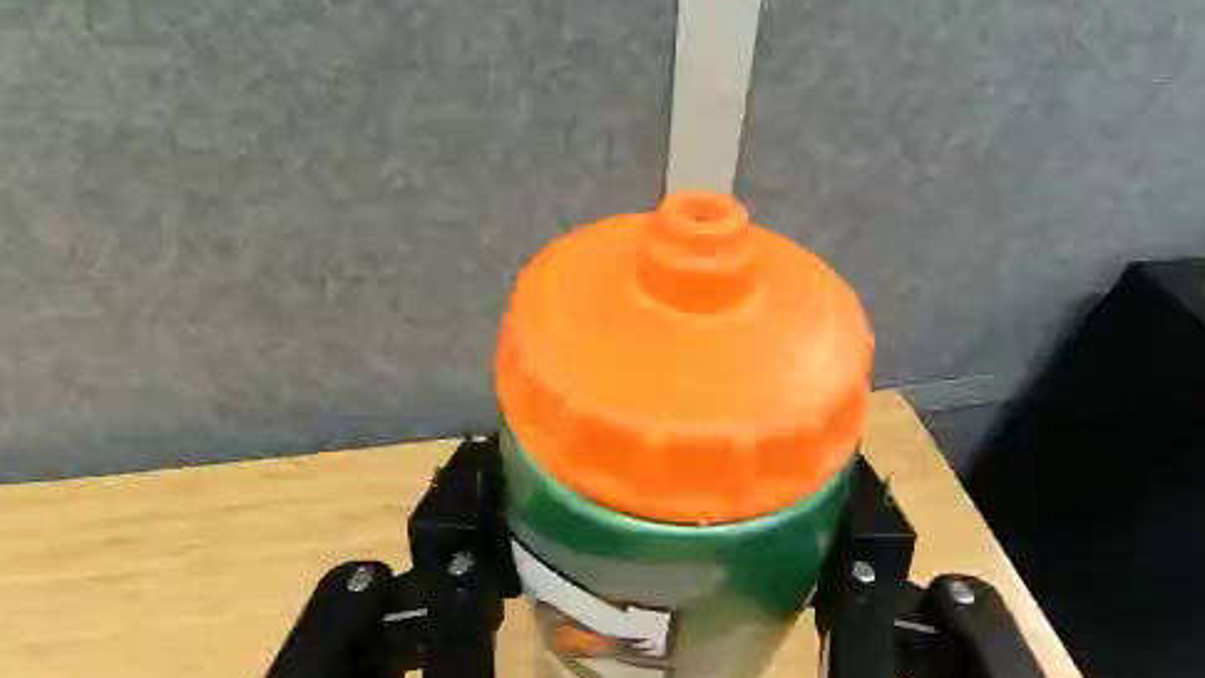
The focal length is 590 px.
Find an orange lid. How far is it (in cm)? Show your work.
Location: (682, 353)
Endpoints: (503, 326), (866, 386)
Apparent size = sqrt((866 - 503)^2 + (386 - 326)^2) = 368 px
True size: about 6.0 cm
Depth = focal length * true size / apparent size = 590 * 6.0 / 368 = 9.6 cm
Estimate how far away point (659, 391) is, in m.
0.085
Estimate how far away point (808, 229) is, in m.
0.394
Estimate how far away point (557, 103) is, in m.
0.307
